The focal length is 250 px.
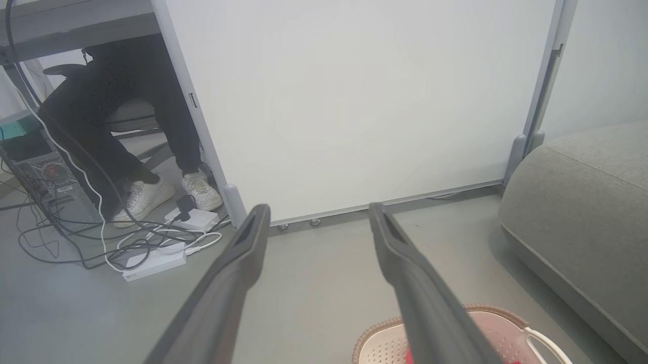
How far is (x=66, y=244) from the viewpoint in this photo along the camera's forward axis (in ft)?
3.27

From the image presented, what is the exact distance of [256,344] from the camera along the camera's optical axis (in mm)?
590

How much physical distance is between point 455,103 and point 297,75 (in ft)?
1.55

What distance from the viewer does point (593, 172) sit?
0.43 metres

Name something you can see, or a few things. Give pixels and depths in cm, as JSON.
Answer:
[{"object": "basket", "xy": [377, 333], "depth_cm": 43.1}]

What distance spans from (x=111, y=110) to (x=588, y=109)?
1.85 meters

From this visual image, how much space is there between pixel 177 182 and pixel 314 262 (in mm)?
1012

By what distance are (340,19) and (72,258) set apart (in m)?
1.29

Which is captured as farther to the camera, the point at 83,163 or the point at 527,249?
the point at 83,163

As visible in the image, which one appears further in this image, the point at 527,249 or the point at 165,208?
the point at 165,208

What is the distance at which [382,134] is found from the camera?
746 mm

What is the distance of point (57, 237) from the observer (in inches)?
40.72

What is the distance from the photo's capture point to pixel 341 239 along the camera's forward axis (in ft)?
2.83

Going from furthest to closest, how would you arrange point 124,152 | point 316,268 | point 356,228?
point 124,152, point 356,228, point 316,268

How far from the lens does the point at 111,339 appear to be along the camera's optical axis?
63.6 cm

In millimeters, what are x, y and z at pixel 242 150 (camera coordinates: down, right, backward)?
(-123, -233, -707)

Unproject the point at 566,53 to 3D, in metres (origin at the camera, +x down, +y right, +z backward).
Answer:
(-0.425, 0.735, -0.699)

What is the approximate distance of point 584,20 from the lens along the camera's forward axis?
0.65 m
